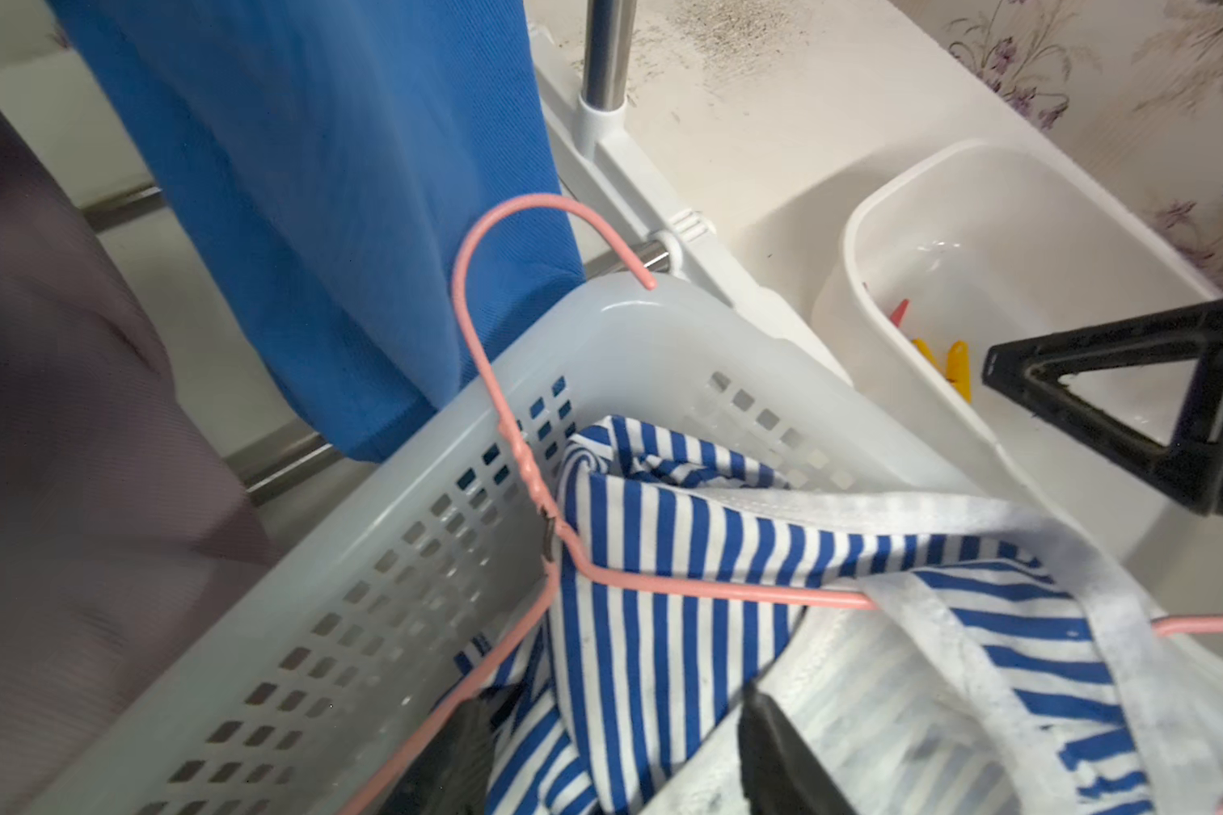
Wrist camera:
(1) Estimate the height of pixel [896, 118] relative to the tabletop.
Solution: Around 0.0 cm.
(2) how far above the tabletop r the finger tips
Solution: Around 14.8 cm.
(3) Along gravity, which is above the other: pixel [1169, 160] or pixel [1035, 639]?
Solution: Pixel [1035, 639].
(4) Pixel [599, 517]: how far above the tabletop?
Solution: Around 10.2 cm.
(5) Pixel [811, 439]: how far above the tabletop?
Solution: Around 9.9 cm.
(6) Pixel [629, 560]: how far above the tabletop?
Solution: Around 9.9 cm.
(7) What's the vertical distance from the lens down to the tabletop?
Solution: Around 25.5 cm.
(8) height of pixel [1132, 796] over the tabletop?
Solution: Around 10.9 cm.
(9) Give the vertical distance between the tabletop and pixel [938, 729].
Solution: Around 7.6 cm.
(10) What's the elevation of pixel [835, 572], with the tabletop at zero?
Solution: Around 10.2 cm.
